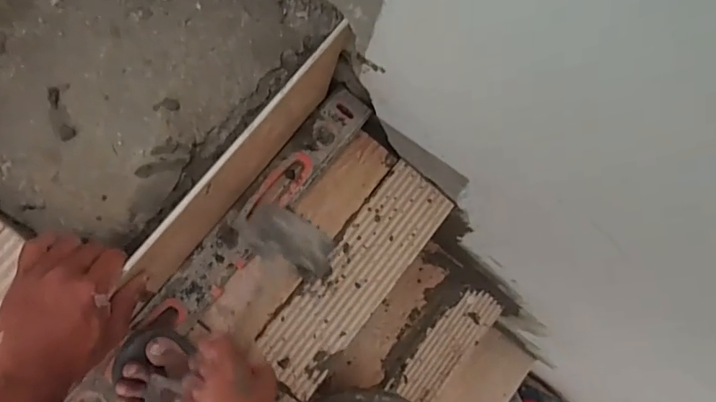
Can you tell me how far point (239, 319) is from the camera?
634 mm

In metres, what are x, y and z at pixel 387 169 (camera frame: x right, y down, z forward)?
(0.038, -0.043, 0.702)

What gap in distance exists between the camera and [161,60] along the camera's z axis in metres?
0.481

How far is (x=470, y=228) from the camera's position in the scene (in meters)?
0.752

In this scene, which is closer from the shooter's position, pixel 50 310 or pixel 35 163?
pixel 50 310

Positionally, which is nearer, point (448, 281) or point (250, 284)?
point (250, 284)

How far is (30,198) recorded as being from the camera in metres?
0.437

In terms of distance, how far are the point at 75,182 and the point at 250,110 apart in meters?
0.184

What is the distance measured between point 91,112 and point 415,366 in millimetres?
680

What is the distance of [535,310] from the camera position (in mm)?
906

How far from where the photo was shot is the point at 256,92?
509mm

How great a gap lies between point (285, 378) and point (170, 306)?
0.174m

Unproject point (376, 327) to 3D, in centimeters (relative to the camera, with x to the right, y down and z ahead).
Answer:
(3.1, 22.9, 89.1)

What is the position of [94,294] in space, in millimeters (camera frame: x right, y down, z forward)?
(-206, 73, 368)

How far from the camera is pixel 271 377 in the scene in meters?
0.415

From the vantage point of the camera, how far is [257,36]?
50.4 cm

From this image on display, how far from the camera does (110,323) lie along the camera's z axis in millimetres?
398

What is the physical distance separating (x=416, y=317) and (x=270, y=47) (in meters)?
0.579

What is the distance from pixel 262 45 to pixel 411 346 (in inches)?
23.93

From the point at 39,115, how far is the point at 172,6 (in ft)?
0.548

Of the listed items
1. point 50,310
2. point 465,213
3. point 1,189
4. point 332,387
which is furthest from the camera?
point 332,387

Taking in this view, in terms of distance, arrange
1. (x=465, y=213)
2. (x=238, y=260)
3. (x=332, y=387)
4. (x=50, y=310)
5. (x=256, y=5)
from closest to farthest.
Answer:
(x=50, y=310)
(x=256, y=5)
(x=238, y=260)
(x=465, y=213)
(x=332, y=387)
